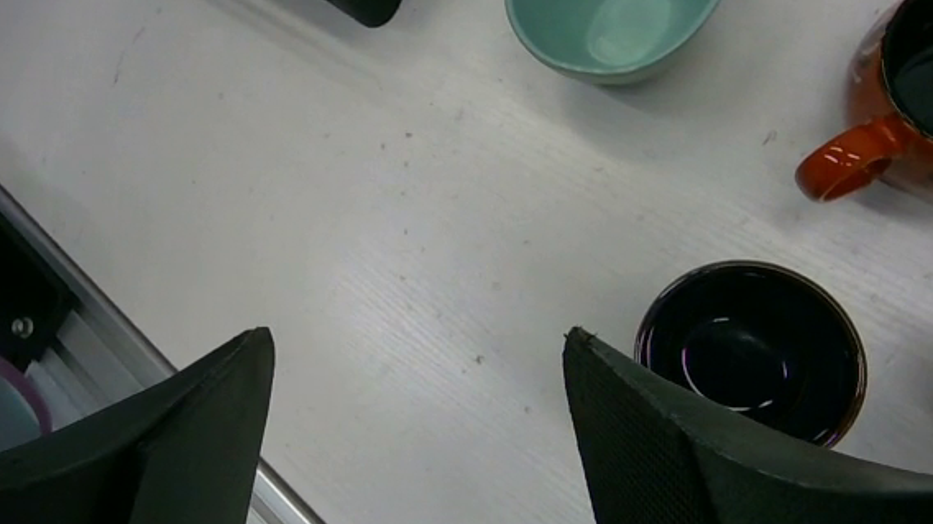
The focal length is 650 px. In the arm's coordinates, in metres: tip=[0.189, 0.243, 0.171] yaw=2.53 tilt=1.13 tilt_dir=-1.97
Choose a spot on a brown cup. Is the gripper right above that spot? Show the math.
Brown cup: pixel (887, 145)
Where the gripper would land: (560, 351)
Gap right in the picture ~ 0.121 m
Gap up in the picture ~ 0.062 m
Picture right, in the arm's axes = (cos(yaw), sin(yaw)) = (cos(2.53), sin(2.53)) = (-0.819, 0.574)
Picture up, in the arm's axes = (-sin(yaw), cos(yaw)) = (-0.574, -0.819)
Move = gap right * picture right + gap up * picture up = 0.121 * (-0.819, 0.574) + 0.062 * (-0.574, -0.819) = (-0.135, 0.019) m
New position = tip + move = (0.189, 0.243) + (-0.135, 0.019) = (0.054, 0.262) m
Length of the move = sqrt((-0.135)**2 + 0.019**2) = 0.136 m
Lined up (within 0.02 m)? 0.136 >= 0.02, so no
